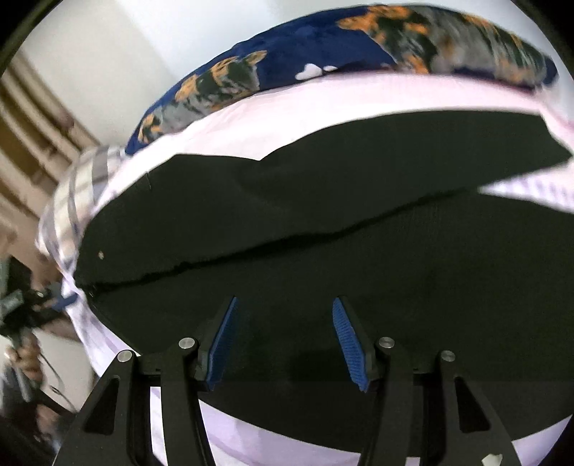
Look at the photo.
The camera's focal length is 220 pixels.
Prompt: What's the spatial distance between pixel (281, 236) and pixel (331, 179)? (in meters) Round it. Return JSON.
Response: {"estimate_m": 0.07}

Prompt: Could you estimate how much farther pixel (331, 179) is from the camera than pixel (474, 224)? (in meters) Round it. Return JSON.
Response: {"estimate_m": 0.07}

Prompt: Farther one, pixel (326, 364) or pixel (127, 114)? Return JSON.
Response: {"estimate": "pixel (127, 114)"}

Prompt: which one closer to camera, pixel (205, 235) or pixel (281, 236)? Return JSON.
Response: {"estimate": "pixel (281, 236)"}

